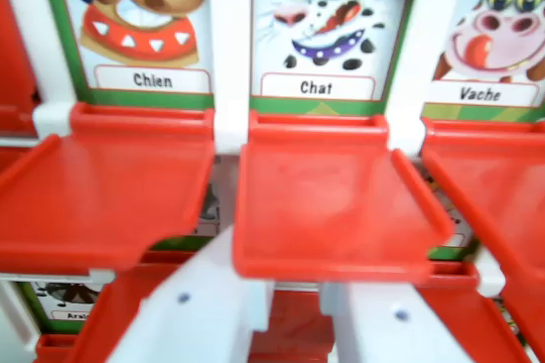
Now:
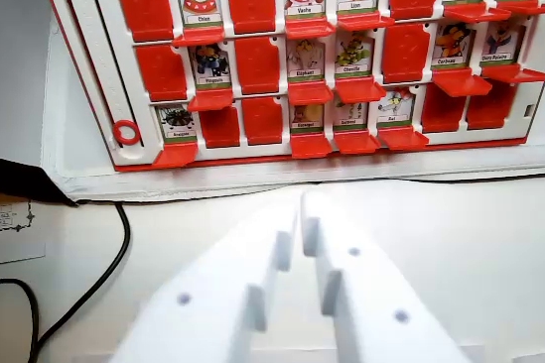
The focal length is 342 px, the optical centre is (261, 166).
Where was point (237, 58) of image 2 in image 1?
hidden
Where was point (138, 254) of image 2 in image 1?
out of view
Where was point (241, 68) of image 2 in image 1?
hidden
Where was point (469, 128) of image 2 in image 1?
out of view
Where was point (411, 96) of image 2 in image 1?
out of view
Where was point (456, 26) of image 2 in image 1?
out of view
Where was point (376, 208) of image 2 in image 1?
out of view
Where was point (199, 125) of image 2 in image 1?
hidden
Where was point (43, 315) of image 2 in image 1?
out of view
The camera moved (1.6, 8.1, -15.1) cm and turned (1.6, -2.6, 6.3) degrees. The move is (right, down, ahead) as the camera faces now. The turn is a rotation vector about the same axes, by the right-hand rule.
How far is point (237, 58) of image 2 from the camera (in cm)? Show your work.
Match in image 1: hidden, so can't triangulate
Depth ≈ 22.3 cm
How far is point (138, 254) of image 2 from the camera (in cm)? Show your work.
Match in image 1: out of view, so can't triangulate
Depth ≈ 27.1 cm
